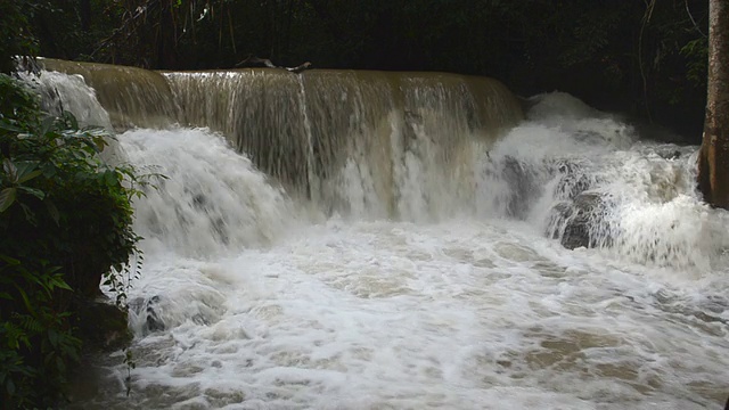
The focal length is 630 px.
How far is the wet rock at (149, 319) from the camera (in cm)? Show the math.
Opposite edges: (141, 296), (147, 334)
Physical size ≈ 24.3 cm
Size in pixels = √((147 - 141)² + (334 - 296)²) = 38 px
Depth = focal length × physical size / size in pixels = 630 × 24.3 / 38 = 402.9 cm
